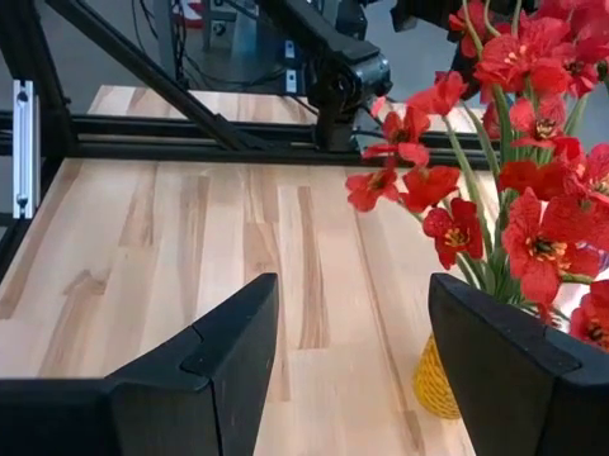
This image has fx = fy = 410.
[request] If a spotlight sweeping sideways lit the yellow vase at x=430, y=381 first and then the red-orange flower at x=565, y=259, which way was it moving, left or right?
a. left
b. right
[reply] b. right
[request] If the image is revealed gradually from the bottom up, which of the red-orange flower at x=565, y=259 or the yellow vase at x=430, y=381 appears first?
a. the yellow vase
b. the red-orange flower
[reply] a. the yellow vase
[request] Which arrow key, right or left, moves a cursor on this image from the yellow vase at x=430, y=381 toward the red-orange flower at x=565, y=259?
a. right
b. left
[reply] a. right
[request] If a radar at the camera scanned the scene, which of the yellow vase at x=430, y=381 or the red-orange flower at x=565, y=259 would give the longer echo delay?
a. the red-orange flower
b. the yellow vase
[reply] b. the yellow vase
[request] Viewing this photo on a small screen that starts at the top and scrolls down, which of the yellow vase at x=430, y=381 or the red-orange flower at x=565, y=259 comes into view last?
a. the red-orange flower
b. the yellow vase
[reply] b. the yellow vase
